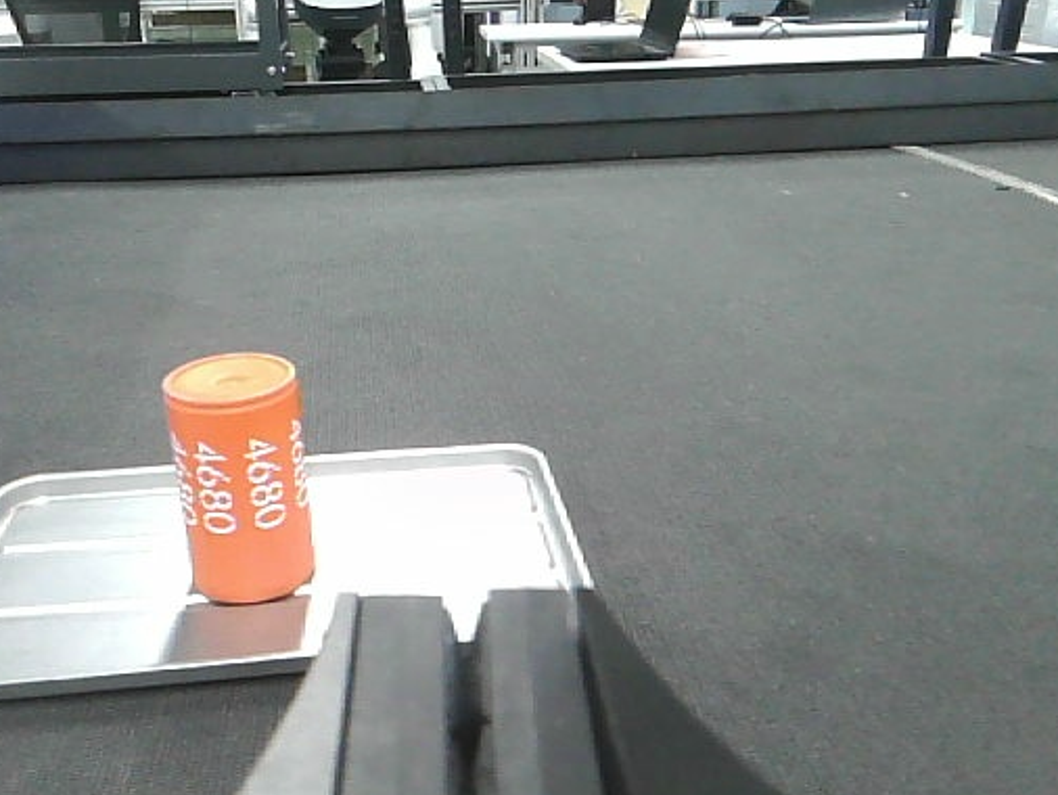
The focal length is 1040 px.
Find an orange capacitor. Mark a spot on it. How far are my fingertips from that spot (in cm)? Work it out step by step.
Where the fingertips would meet: at (456, 637), depth: about 12.0 cm
Orange capacitor: at (233, 402), depth: about 35.5 cm
Forward = object depth - fingertip depth = 35.5 - 12.0 = 23.5 cm
Right of the fingertips: about -7.6 cm
Down from the fingertips: about -2.2 cm
Distance = sqrt(forward^2 + right^2 + down^2) = sqrt(23.5^2 + (-7.6)^2 + (-2.2)^2) = 24.8 cm
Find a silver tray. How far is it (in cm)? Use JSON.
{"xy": [61, 595], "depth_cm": 39.4}
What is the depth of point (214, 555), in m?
0.376
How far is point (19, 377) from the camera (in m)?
0.608
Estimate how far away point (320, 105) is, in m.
1.067
